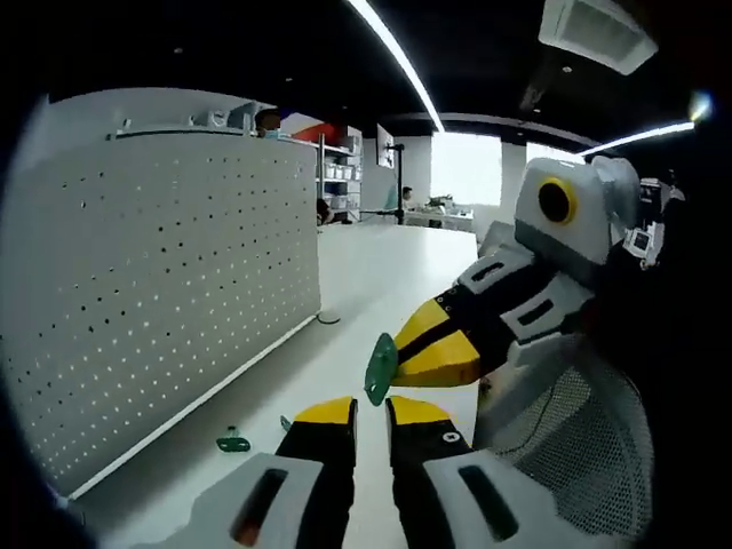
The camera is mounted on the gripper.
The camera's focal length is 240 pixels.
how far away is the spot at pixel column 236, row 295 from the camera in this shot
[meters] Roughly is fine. 0.33 meters
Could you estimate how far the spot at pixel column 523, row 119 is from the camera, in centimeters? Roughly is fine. 331 centimeters
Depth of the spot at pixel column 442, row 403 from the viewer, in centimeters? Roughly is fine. 31 centimeters
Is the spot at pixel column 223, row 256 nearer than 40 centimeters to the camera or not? Yes
